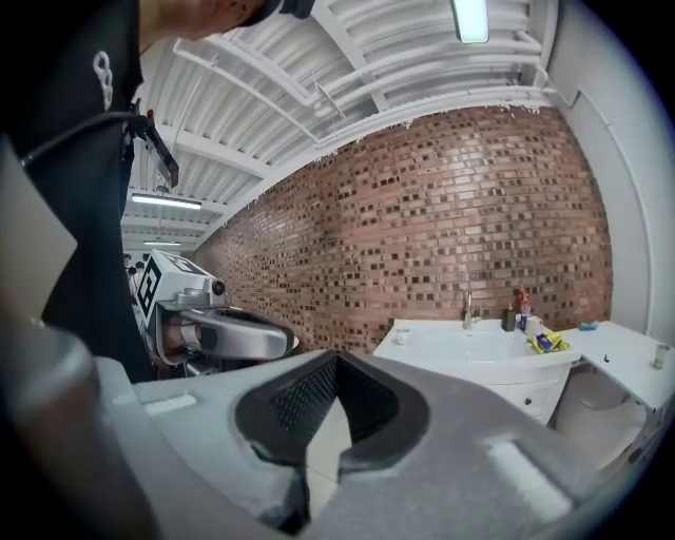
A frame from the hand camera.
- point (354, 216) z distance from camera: 132.4 cm.
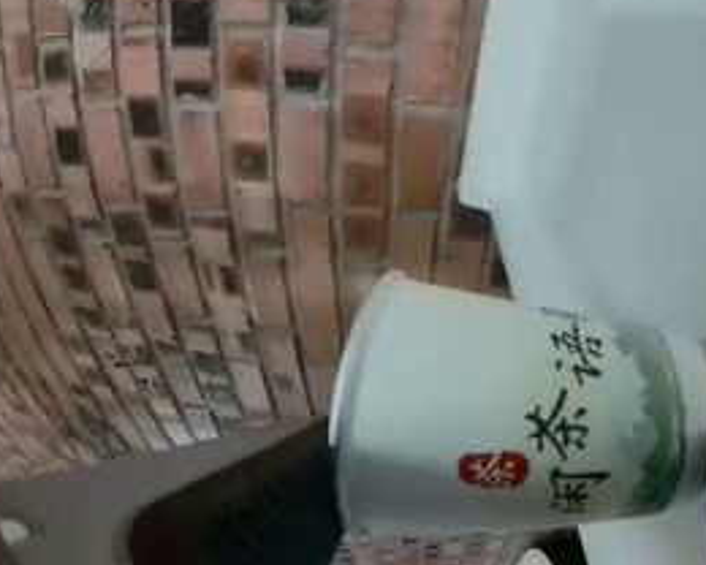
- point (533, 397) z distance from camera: 7.4 cm.
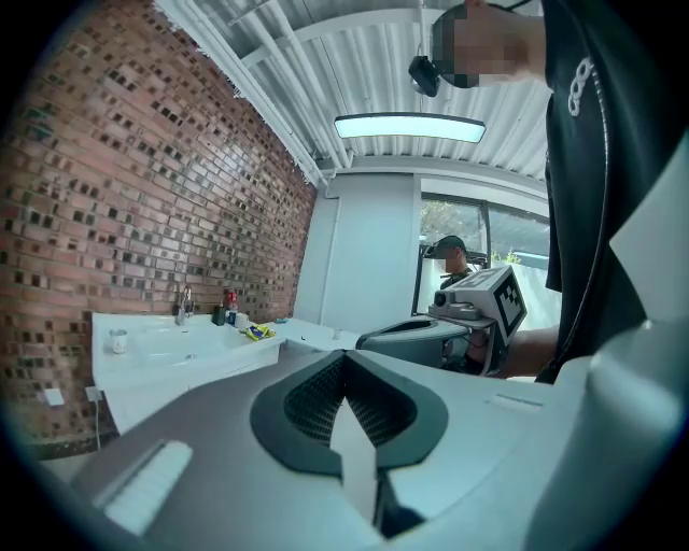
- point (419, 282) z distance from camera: 191.4 cm.
